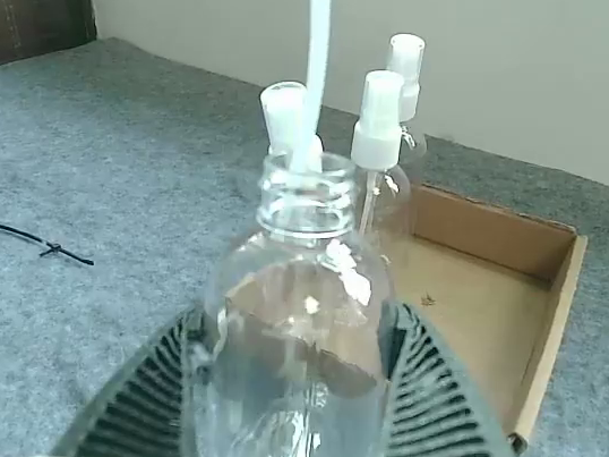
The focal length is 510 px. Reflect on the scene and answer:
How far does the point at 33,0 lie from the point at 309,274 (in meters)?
0.717

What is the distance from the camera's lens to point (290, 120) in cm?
19.3

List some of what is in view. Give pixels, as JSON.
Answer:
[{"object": "tube", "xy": [317, 47]}]

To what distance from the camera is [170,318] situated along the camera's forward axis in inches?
11.77

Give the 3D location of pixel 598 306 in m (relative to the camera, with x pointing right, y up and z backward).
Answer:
(0.180, -0.048, -0.312)

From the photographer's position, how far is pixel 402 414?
89mm

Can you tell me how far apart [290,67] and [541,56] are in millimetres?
260

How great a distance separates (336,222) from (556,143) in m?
0.402

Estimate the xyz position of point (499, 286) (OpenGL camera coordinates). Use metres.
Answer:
(0.124, -0.037, -0.322)

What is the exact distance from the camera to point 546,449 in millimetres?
237

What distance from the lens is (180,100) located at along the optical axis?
557mm

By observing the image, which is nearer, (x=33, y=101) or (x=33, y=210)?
(x=33, y=210)

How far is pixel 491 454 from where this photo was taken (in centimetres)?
7.6

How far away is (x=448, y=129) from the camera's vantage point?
19.09 inches

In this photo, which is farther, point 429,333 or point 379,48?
point 379,48

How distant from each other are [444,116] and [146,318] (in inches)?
12.98

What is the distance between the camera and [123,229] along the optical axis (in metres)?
0.368

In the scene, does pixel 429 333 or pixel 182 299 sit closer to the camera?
pixel 429 333
